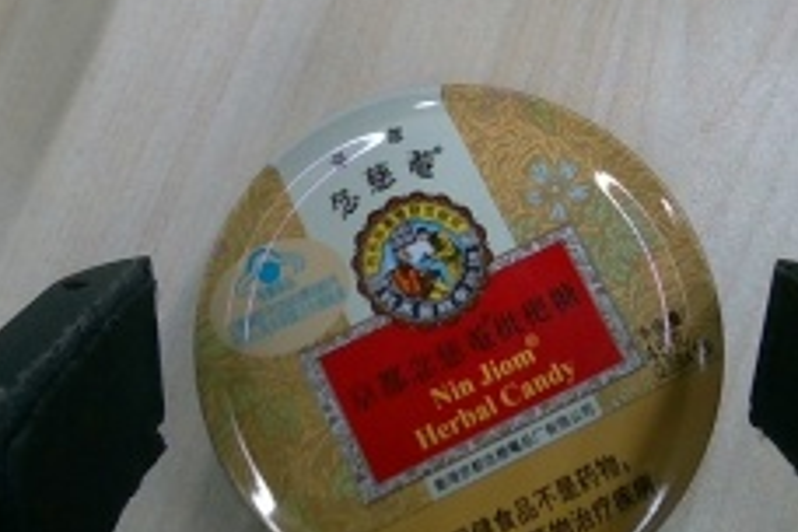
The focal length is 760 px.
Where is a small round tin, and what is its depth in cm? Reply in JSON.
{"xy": [460, 313], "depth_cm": 10.1}
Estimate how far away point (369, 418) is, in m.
0.10
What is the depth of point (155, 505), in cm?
12.0
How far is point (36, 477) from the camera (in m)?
0.07
